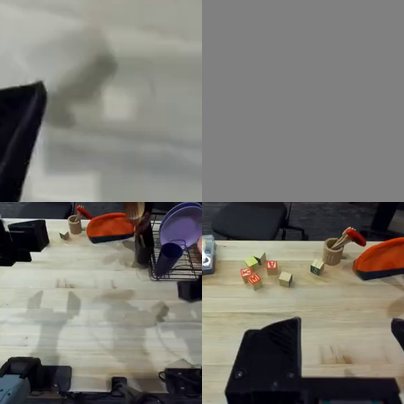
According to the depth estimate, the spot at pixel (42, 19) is sixteen inches from the camera.
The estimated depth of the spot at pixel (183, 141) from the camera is sixteen inches.
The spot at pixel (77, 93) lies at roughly sixteen inches from the camera.
